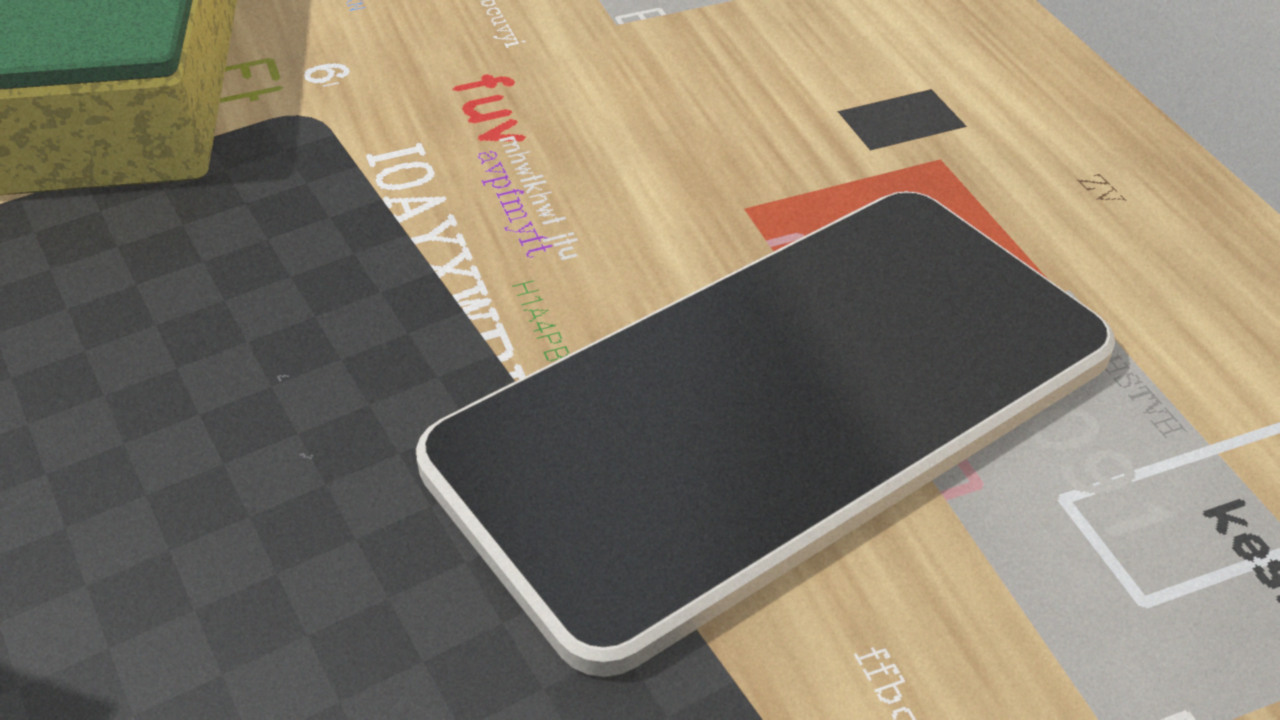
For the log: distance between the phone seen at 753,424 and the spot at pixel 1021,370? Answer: Straight line: 61 millimeters.
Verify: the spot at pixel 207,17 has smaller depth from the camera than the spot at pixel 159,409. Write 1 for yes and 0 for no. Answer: 0
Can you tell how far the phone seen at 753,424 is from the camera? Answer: I'd estimate 284 millimeters.
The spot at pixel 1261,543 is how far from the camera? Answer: Roughly 271 millimeters.
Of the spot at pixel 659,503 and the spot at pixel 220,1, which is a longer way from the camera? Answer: The spot at pixel 220,1, by depth.
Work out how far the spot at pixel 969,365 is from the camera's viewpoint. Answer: Roughly 296 millimeters from the viewpoint.
